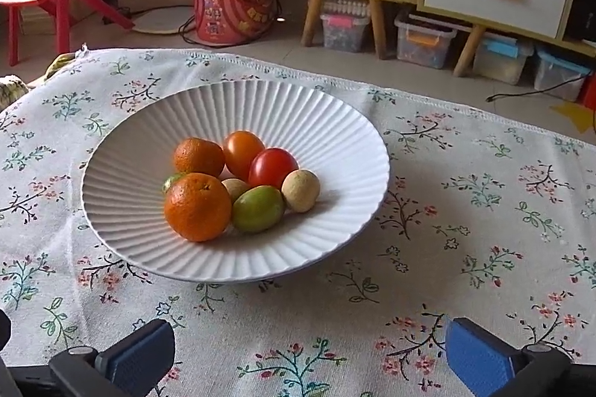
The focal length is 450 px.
Which direction, right or left, gets the large orange @ (197, 208) over to the white ribbed plate @ (314, 123)?
=> right
Can you confirm whether the green fruit @ (258, 209) is wider than 0.015 meters? Return a boolean.
=> true
Please say whether the small tan fruit @ (300, 191) is too wide for gripper fingers that open to 0.013 meters. Return a boolean.
=> true
